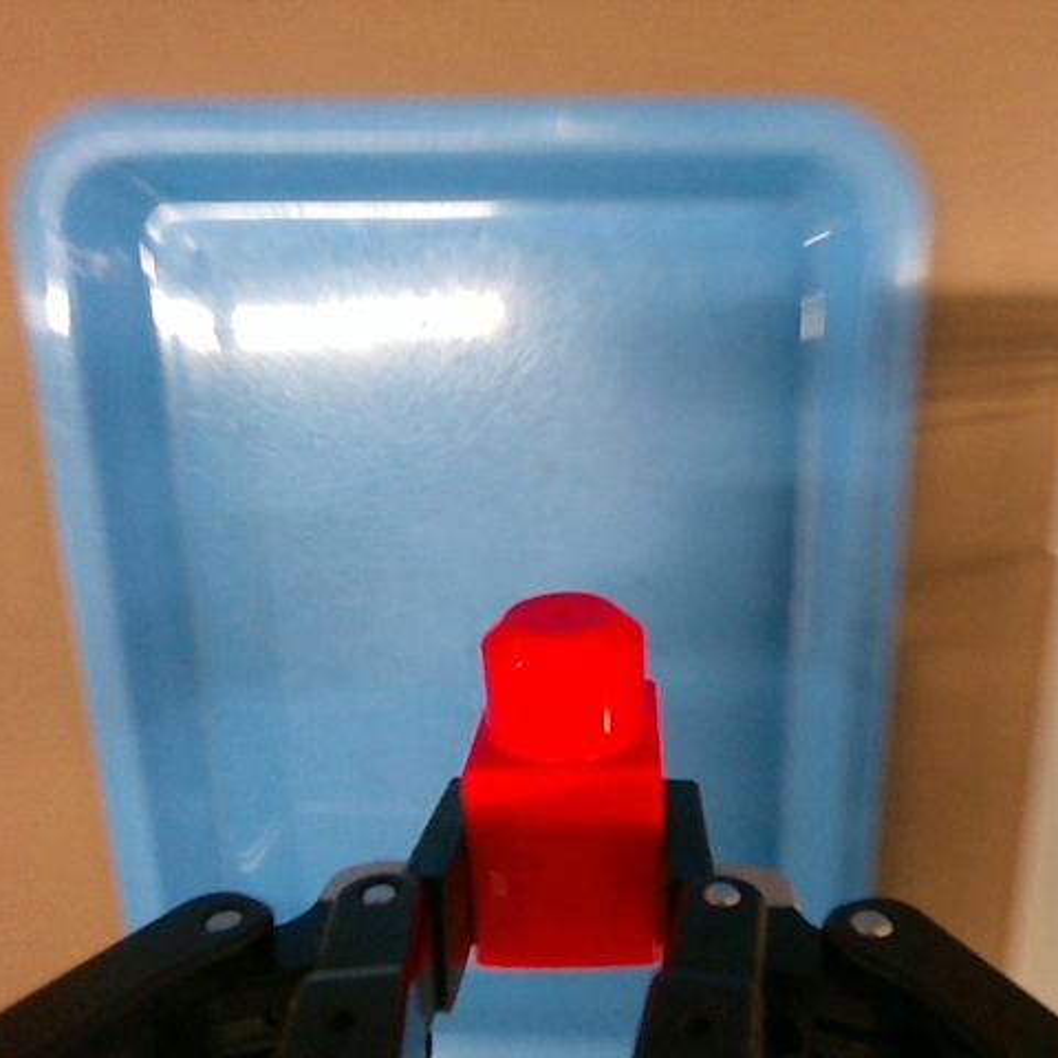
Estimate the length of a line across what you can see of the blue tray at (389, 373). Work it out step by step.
Actual size ≈ 26.8 cm
Edge pixels: (57, 516), (899, 506)
Size in pixels = √((899 - 57)² + (516 - 506)²) = 842 px
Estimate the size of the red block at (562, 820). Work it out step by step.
Actual size ≈ 5.9 cm
Edge pixels: (562, 594), (562, 966)
Size in pixels = 966 - 594 = 372 px
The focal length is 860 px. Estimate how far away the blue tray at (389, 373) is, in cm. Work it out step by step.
Distance = focal length × actual size / size in pixels = 860 × 26.8 / 842 = 27.4 cm
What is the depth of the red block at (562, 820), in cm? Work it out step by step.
Distance = focal length × actual size / size in pixels = 860 × 5.9 / 372 = 13.6 cm
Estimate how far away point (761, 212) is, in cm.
26.9
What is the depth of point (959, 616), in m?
0.302
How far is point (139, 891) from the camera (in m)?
0.304
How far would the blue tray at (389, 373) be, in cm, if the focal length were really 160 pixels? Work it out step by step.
Distance = focal length × actual size / size in pixels = 160 × 26.8 / 842 = 5.1 cm
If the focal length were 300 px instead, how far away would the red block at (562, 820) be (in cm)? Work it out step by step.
Distance = focal length × actual size / size in pixels = 300 × 5.9 / 372 = 4.8 cm
